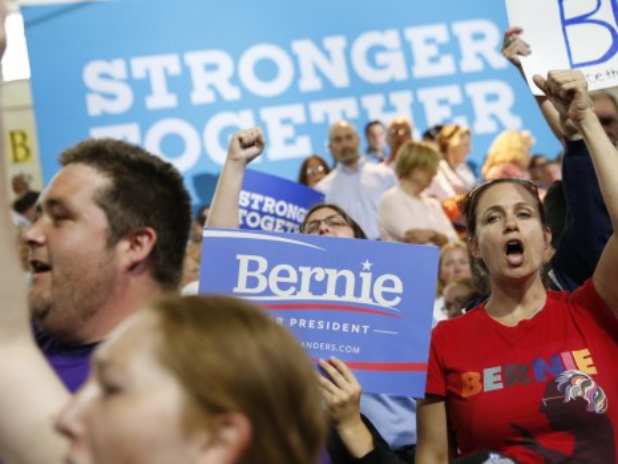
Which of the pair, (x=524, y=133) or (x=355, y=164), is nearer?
(x=355, y=164)

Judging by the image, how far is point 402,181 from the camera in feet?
26.5

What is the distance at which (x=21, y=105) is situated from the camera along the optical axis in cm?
1432

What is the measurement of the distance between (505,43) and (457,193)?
17.1ft

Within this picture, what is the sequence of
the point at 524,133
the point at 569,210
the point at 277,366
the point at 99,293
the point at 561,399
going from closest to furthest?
1. the point at 277,366
2. the point at 99,293
3. the point at 561,399
4. the point at 569,210
5. the point at 524,133

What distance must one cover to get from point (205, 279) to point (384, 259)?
508mm

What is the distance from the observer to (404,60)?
38.4 ft

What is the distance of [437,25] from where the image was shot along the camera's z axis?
1178 centimetres

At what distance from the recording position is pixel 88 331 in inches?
84.3

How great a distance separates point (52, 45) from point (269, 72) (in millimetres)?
2152

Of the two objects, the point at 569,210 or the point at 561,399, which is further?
the point at 569,210

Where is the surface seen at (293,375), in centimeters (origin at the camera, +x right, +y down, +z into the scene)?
(-2, 17, 134)

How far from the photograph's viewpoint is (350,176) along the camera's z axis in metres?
9.04

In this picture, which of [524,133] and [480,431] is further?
[524,133]

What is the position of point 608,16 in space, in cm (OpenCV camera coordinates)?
(116, -84, 448)

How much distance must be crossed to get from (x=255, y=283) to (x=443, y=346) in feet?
1.86

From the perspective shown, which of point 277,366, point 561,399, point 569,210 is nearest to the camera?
point 277,366

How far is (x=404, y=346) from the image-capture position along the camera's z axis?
10.4ft

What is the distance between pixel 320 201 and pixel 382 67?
6.89 meters

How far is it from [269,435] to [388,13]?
10.8m

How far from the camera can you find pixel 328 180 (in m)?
9.09

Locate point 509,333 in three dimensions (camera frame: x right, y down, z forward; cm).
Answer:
(56, 28, 321)

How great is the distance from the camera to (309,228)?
428cm
